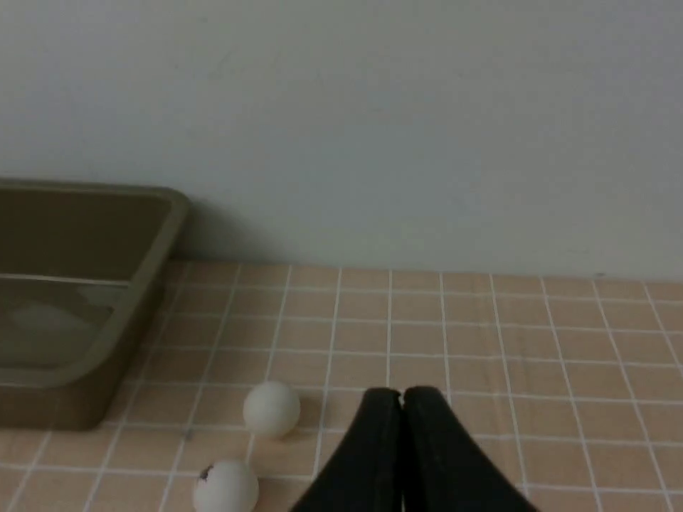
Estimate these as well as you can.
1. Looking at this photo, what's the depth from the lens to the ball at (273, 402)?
It's roughly 445 mm from the lens.
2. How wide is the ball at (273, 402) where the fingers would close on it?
I'd put it at 39 mm.
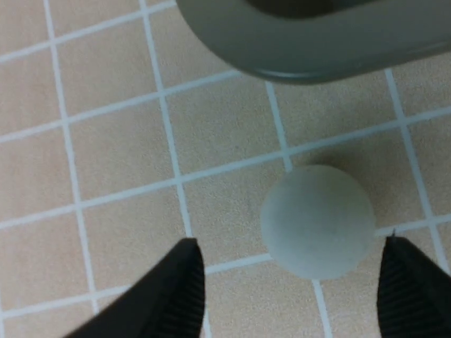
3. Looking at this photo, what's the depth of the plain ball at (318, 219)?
It's roughly 153 mm from the lens.
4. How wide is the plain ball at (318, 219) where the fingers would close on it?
I'd put it at 38 mm.
